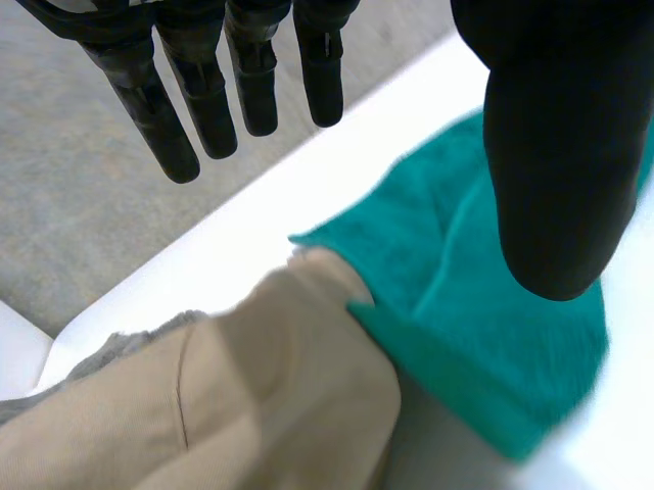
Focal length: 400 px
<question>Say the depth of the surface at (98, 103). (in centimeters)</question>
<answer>It's roughly 60.2 centimeters from the lens.</answer>
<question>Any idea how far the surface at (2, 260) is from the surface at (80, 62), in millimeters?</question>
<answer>338 millimeters</answer>
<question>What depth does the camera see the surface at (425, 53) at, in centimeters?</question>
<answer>Its depth is about 77.1 centimeters.</answer>
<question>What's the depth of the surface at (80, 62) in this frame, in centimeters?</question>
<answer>The depth is 57.2 centimeters.</answer>
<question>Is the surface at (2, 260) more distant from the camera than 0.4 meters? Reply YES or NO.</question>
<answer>YES</answer>
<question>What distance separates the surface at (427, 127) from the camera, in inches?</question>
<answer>Somewhere near 22.1 inches.</answer>
